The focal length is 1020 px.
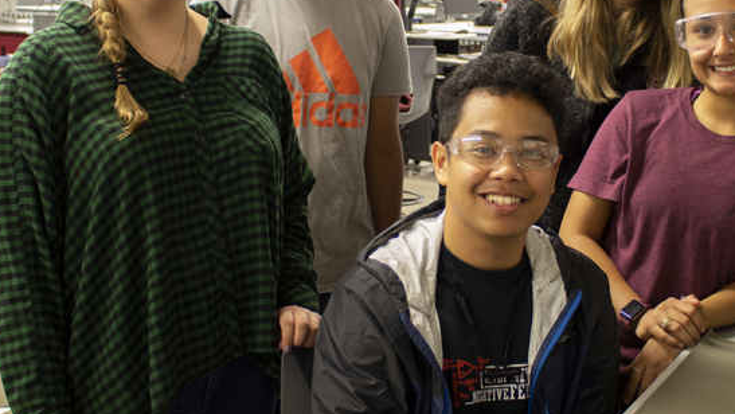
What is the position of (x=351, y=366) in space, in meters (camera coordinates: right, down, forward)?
(-0.02, 0.21, 1.37)

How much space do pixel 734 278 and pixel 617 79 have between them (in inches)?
18.1

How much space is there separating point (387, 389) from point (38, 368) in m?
0.44

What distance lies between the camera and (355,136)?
6.62 feet

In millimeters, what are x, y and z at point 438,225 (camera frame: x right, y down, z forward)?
(105, 27, 1497)

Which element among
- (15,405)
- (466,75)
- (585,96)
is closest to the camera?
(15,405)

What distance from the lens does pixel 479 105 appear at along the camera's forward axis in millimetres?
1443

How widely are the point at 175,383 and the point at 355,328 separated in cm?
24

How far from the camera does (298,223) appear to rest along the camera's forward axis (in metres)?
1.58

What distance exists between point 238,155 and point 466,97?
0.34m

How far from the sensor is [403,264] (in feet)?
4.66

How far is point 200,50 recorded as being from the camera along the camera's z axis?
142cm

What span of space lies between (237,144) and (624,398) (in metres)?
0.78

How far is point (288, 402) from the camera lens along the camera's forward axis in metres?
1.43

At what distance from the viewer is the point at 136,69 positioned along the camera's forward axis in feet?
4.41

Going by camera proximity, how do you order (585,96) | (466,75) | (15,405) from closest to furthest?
(15,405), (466,75), (585,96)

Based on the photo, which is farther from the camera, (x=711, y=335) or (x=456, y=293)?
(x=711, y=335)

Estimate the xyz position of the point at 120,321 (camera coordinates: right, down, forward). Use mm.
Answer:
(-308, 144, 1302)

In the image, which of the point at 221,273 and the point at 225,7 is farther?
the point at 225,7

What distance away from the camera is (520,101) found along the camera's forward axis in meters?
1.44

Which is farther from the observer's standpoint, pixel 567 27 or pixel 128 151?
pixel 567 27

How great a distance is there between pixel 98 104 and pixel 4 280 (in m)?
0.24

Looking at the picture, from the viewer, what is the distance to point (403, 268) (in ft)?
4.64
